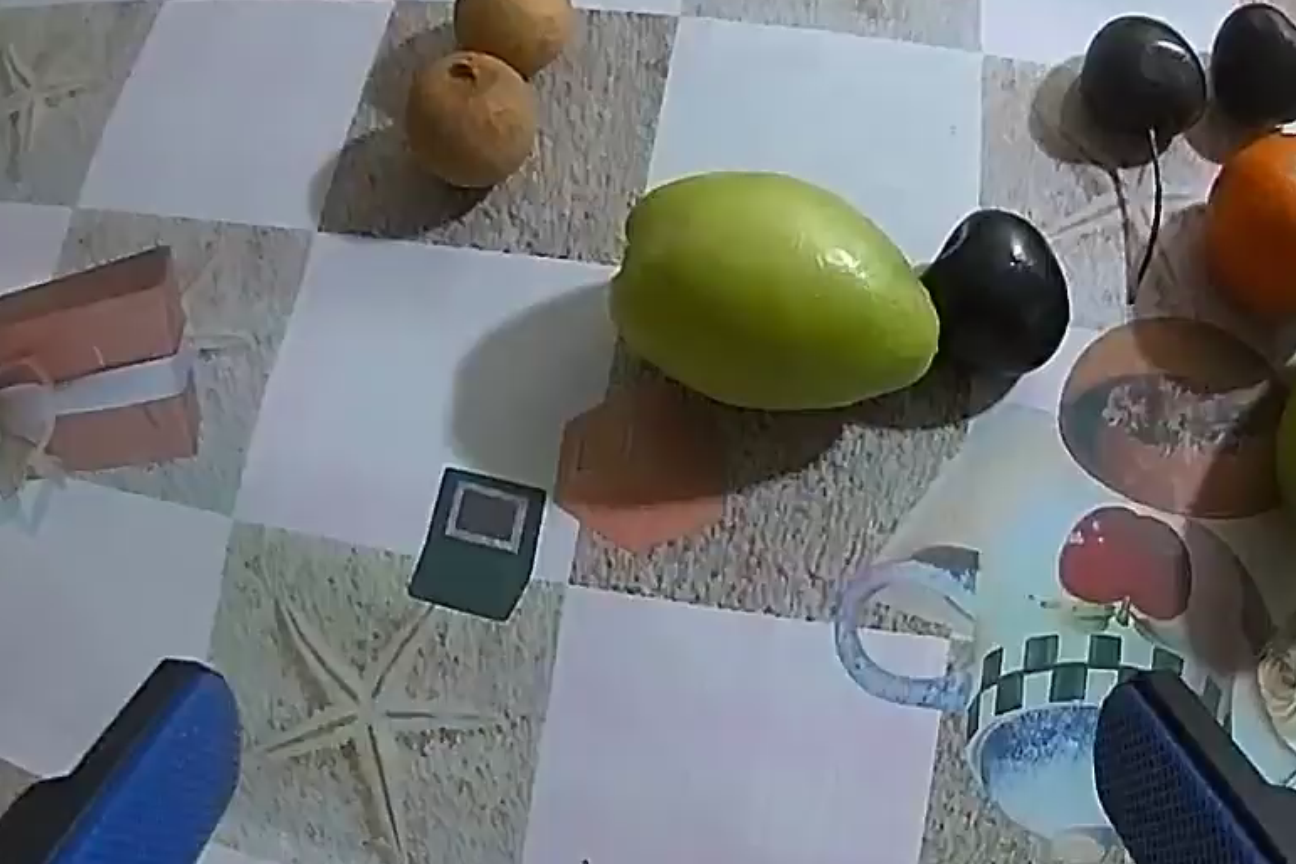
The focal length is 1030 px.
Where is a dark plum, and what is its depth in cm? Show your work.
Pixel: (999, 295)
Endpoints: (981, 209), (1013, 381)
Apparent size = √((1013 - 981)² + (381 - 209)²) = 175 px
Physical size ≈ 3.1 cm
Distance = focal length · physical size / apparent size = 1030 · 3.1 / 175 = 18.2 cm
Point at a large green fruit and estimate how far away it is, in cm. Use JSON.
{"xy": [769, 289], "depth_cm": 15.8}
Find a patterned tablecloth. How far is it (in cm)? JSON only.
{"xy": [727, 748], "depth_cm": 16.5}
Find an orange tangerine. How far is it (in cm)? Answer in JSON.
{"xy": [1293, 222], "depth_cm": 16.1}
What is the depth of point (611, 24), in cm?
21.7
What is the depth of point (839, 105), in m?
0.207
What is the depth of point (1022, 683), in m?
0.165
